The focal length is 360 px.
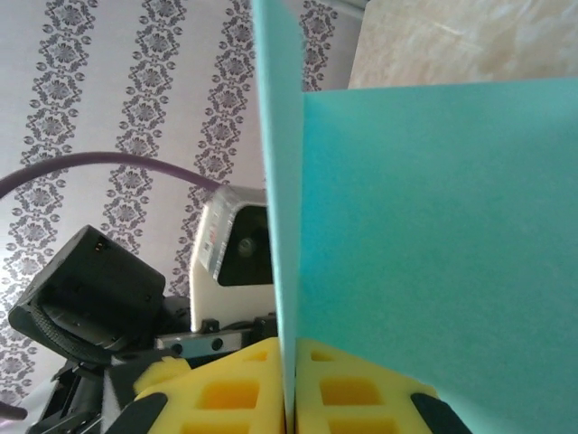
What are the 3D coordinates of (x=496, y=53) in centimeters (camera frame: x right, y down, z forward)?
(18.1, -14.6, 30.8)

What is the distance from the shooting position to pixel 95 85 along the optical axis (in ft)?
1.93

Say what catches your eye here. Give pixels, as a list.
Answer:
- plane (433, 227)

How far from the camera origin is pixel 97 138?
0.60 meters

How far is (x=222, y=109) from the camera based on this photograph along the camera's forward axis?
64.4 cm

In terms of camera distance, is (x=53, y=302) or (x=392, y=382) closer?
(x=392, y=382)

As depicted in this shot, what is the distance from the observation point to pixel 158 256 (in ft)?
2.12

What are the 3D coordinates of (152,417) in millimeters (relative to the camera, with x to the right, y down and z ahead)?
(-22, 32, 58)

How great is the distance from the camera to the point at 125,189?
61.8cm

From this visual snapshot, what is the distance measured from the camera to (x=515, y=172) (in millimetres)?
172

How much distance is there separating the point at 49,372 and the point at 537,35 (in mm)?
823

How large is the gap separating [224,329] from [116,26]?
60.7 cm

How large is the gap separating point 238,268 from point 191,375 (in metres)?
0.10

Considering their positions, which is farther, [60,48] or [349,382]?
[60,48]

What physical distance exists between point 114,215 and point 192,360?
20.88 inches

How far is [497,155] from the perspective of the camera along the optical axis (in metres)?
0.17

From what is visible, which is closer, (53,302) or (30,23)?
(53,302)

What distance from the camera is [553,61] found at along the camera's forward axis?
253 mm
